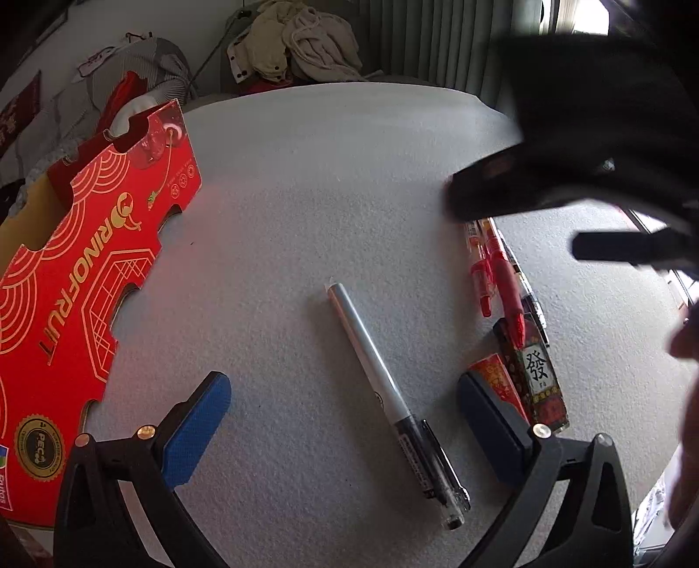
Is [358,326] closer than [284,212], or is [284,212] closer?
[358,326]

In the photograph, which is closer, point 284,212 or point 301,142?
point 284,212

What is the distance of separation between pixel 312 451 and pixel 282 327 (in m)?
0.05

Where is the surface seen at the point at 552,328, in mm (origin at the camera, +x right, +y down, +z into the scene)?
(112, 16, 111)

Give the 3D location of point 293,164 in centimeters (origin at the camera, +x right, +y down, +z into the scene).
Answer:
(-4.1, -11.2, 20.2)

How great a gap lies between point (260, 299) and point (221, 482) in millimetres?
84

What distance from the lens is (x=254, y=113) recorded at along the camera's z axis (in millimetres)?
313

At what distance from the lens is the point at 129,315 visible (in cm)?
11.7

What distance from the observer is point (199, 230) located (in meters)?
0.16

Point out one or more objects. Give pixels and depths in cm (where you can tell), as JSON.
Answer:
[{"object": "red cardboard box", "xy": [79, 280]}, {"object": "silver pen", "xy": [369, 350], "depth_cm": 10.4}, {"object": "tabletop", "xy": [328, 197], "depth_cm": 17.1}, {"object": "dark pen", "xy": [531, 302], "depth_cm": 11.0}]

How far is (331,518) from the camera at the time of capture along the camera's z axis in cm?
7.0

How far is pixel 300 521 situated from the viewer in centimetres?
6.9

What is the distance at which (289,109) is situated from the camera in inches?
12.19

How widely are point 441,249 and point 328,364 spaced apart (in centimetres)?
9.0

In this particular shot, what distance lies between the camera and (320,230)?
0.15m

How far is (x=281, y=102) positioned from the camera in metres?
0.35

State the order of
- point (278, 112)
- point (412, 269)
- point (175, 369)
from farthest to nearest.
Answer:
point (278, 112)
point (412, 269)
point (175, 369)

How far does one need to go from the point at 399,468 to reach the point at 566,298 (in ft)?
0.46
